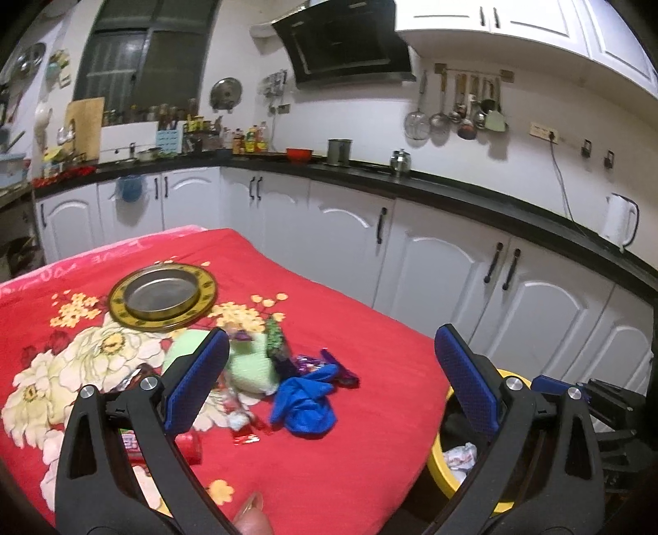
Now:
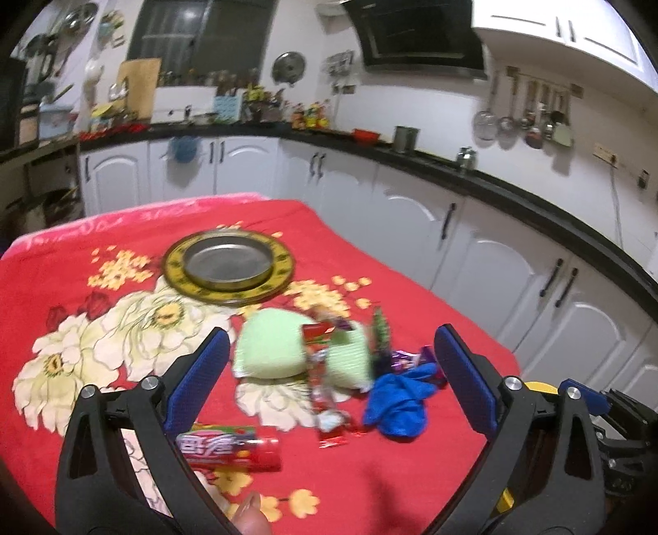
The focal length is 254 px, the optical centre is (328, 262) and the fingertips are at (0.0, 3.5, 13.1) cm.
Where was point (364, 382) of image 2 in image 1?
[267, 385]
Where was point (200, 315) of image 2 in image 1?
[138, 341]
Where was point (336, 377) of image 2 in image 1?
[241, 383]
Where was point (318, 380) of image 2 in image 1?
[224, 386]
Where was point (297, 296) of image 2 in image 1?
[219, 317]
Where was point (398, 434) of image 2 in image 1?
[301, 431]
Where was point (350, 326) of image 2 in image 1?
[250, 338]
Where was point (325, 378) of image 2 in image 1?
[231, 384]
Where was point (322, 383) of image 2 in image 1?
[229, 388]
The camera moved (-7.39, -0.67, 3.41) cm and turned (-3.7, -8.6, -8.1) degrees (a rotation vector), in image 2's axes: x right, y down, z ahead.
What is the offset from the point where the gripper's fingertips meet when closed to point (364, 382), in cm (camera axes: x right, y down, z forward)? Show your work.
Same point in image 1: (267, 385)
Lens distortion: too large to triangulate
Depth ≈ 20.8 cm
Right of the camera ≈ 3.2 cm
Down from the camera ≈ 10.7 cm
From the fingertips = (right, down, depth) - fingertips = (3.2, 10.7, 20.8) - (0.0, 3.5, 13.1) = (3.2, 7.2, 7.7) cm
Between the fingers? no
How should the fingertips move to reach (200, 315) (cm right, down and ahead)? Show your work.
Same point in image 1: (138, 341)
Lens distortion: too large to triangulate
Depth ≈ 24.9 cm
Right of the camera ≈ -14.1 cm
Down from the camera ≈ 5.8 cm
From the fingertips = (right, down, depth) - fingertips = (-14.1, 5.8, 24.9) - (0.0, 3.5, 13.1) = (-14.1, 2.3, 11.8) cm
Between the fingers? no
